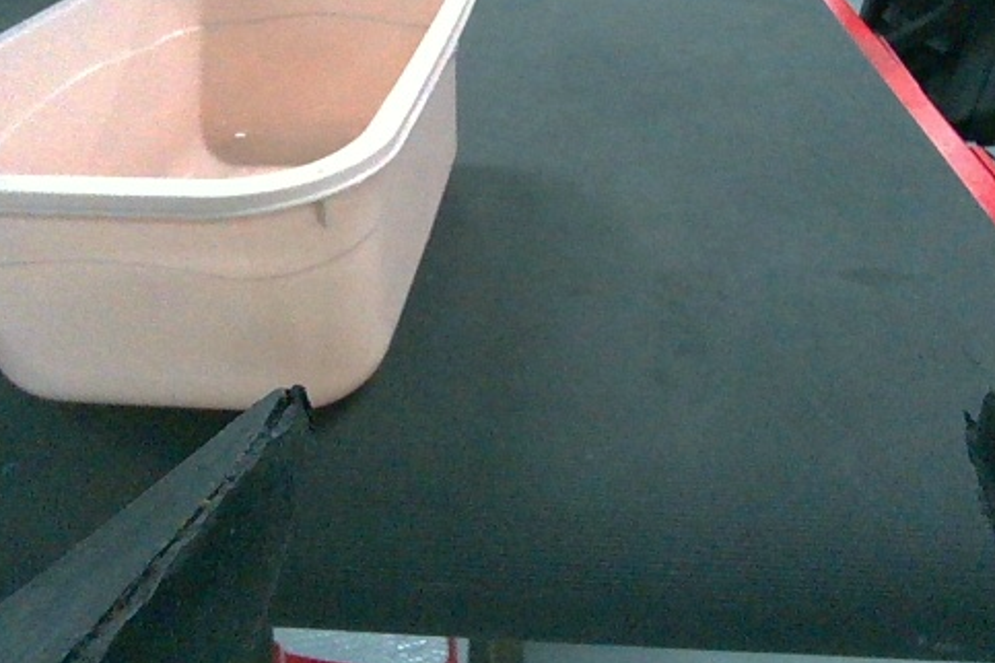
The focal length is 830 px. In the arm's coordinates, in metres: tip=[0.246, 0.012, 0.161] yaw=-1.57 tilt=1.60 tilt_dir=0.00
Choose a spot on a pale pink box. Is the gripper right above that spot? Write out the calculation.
Pale pink box: at (215, 274)
Where the gripper would land: below the image
Offset right in the image ≈ -0.151 m
Offset up in the image ≈ 0.203 m
Image right, in the arm's axes = (cos(yaw), sin(yaw)) = (cos(-1.57), sin(-1.57)) = (0.001, -1.000)
Image up, in the arm's axes = (-sin(yaw), cos(yaw)) = (1.000, 0.001)
Move = offset right × image right + offset up × image up = -0.151 × (0.001, -1.000) + 0.203 × (1.000, 0.001) = (0.203, 0.151) m
Target = tip + move = (0.246, 0.012) + (0.203, 0.151) = (0.449, 0.163) m
Distance to move = √(0.203² + 0.151²) = 0.253 m
Lined up (within 0.02 m)? 0.253 ≥ 0.02, so no
